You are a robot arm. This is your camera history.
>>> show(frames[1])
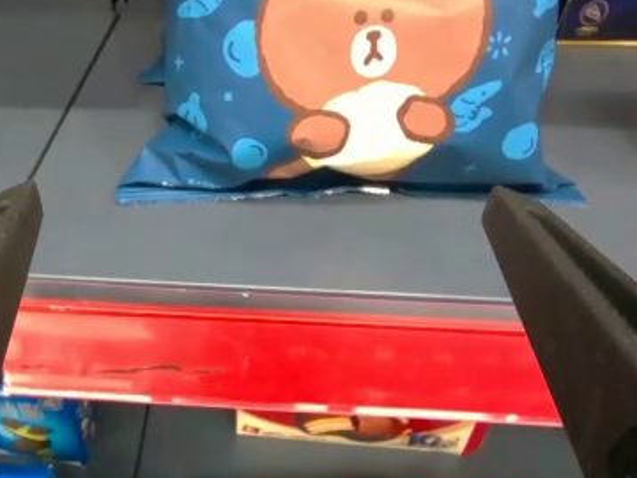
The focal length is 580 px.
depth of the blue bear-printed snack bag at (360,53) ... 24.5 cm
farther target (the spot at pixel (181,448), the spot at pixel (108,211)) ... The spot at pixel (181,448)
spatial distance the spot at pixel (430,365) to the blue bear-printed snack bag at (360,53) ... 13.0 cm
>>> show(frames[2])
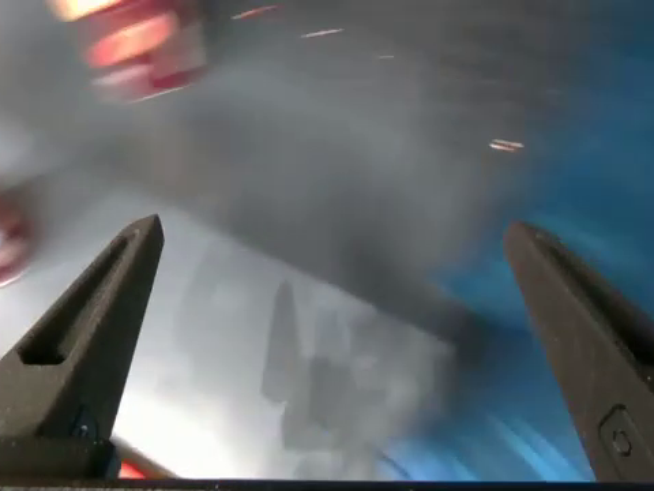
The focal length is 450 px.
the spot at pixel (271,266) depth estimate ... 30.6 cm
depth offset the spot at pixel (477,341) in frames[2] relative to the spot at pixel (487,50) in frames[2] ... -4.4 cm
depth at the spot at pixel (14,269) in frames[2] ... 27.5 cm
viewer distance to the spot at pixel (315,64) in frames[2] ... 35.6 cm
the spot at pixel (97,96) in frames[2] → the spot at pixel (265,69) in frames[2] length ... 14.1 cm
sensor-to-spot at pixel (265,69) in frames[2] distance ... 37.4 cm
